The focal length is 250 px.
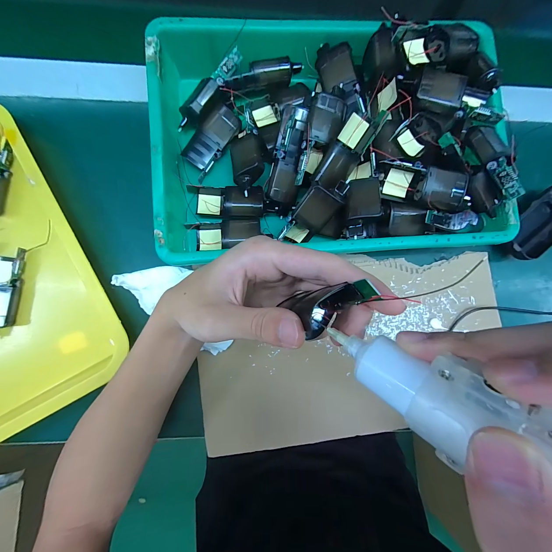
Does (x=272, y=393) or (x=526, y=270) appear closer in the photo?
(x=272, y=393)

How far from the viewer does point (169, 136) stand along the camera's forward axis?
26.4cm

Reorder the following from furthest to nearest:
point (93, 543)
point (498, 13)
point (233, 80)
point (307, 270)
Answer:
1. point (498, 13)
2. point (233, 80)
3. point (93, 543)
4. point (307, 270)

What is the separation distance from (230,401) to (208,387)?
29mm

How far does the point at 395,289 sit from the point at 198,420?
0.277 m

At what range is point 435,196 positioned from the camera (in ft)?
0.806

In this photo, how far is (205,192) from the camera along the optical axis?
0.295 meters

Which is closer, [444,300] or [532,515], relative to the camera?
[532,515]

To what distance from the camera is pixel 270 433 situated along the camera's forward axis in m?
0.280

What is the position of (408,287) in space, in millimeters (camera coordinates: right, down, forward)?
(164, 14, 307)

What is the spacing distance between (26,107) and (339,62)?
0.344 m

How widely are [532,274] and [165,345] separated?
452 mm

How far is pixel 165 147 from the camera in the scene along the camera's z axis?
0.249 meters

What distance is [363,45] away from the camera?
0.268 m

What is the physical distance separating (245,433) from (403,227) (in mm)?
287

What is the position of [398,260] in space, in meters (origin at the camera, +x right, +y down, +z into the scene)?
(0.152, -0.019, 0.311)

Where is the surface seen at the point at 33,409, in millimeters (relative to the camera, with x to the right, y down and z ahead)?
(-243, 134, 250)

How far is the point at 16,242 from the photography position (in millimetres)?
282

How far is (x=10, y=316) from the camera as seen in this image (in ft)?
0.889

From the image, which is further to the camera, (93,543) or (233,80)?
(233,80)

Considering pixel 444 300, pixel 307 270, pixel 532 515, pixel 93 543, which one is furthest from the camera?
pixel 444 300

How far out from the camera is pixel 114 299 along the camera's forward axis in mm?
276

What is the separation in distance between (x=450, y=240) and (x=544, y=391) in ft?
0.739
